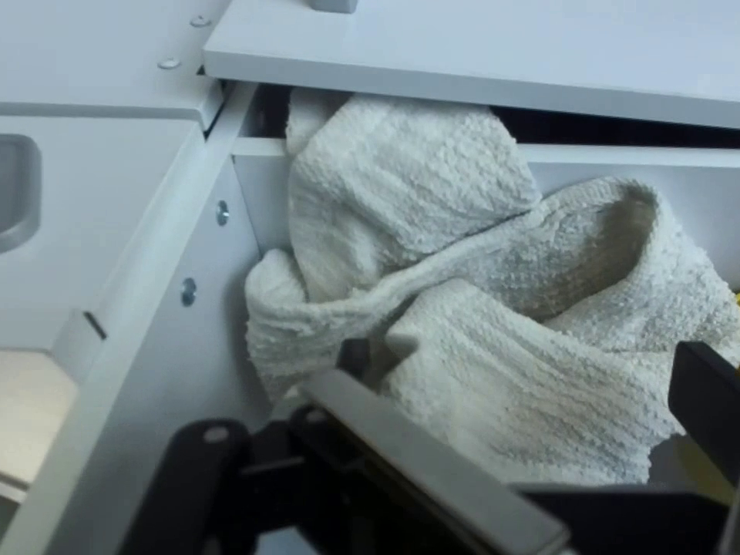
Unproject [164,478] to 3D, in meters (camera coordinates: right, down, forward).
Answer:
(-0.032, 0.031, 0.091)

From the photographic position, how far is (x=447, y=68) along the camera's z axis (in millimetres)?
165

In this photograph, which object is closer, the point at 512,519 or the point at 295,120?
the point at 512,519

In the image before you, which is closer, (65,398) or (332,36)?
(65,398)

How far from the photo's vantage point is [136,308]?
0.14 metres

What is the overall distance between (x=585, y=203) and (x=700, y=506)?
0.368ft

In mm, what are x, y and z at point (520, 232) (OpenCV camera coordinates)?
(51, -15, 187)

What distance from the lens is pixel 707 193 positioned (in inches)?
6.83

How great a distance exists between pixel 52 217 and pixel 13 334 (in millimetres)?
41

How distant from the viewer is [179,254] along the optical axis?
154 mm

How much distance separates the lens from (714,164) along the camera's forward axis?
0.17 metres

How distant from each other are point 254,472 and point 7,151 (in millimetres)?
128

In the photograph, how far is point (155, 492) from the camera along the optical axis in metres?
0.09

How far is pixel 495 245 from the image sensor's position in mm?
191

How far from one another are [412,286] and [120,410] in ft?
0.31

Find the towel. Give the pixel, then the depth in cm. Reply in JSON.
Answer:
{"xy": [506, 361], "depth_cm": 17.6}

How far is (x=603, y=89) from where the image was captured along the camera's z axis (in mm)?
159

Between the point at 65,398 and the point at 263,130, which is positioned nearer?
the point at 65,398
